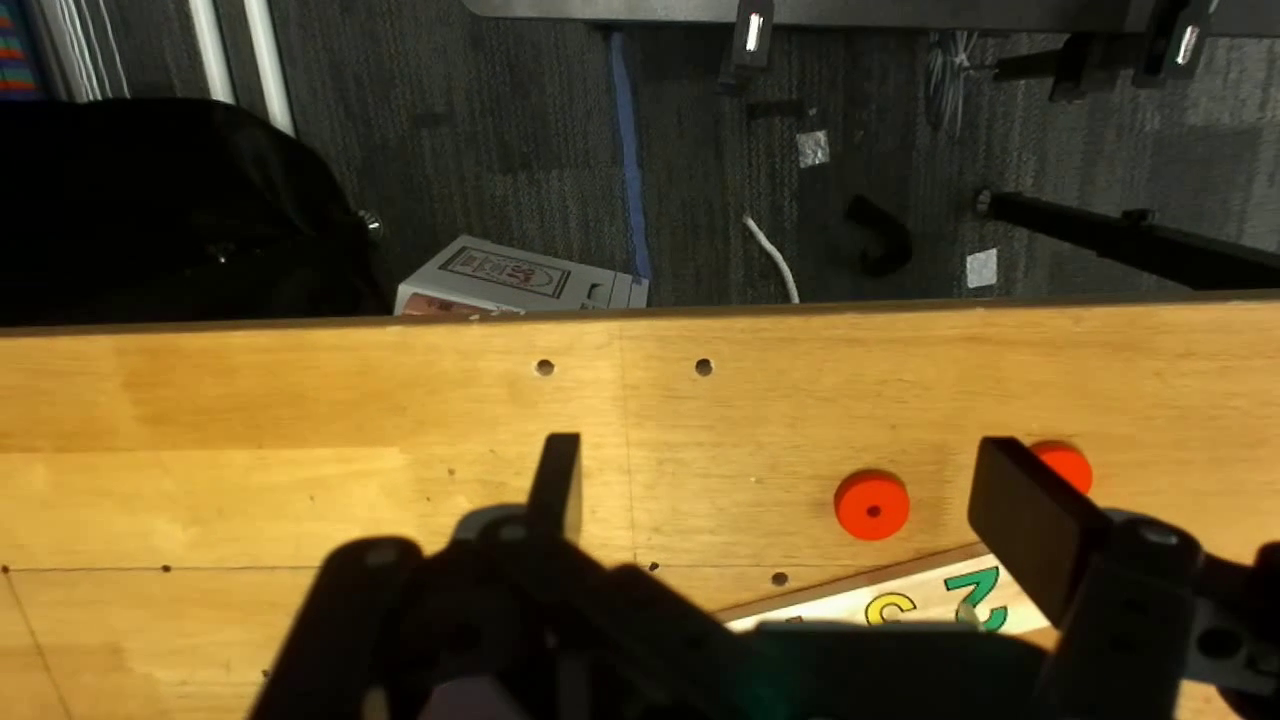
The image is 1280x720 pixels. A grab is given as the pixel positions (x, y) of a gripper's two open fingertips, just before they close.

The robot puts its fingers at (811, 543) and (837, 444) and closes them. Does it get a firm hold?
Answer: No

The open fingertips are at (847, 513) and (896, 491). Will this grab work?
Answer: No

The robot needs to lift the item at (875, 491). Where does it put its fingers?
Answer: [[817, 520], [925, 483]]

